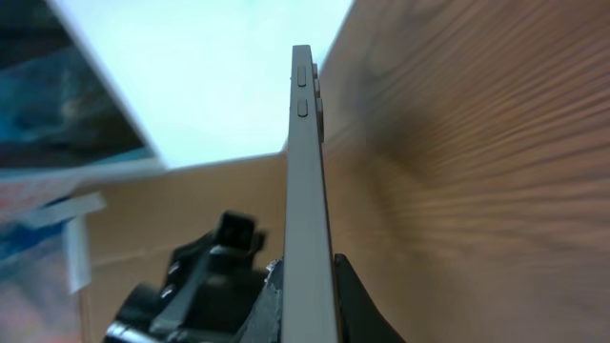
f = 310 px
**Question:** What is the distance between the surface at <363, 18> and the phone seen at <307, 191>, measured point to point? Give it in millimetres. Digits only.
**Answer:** 391

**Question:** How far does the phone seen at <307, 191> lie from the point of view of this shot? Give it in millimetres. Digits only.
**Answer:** 88

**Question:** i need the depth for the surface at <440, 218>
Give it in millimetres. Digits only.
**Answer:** 328

